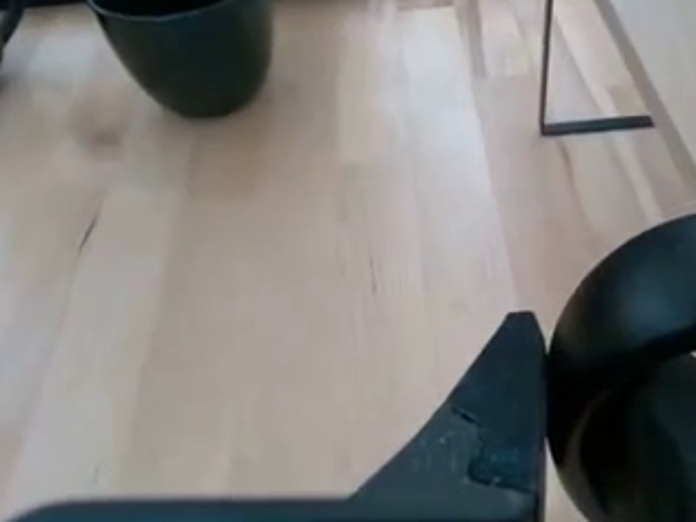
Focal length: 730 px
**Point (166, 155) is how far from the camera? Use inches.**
19.4 inches.

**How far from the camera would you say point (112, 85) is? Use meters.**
0.559 meters.

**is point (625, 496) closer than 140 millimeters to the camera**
Yes.

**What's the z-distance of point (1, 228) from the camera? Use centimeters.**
46.4 centimeters.

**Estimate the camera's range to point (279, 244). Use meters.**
0.422 meters.

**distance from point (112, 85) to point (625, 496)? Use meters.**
0.545 meters.

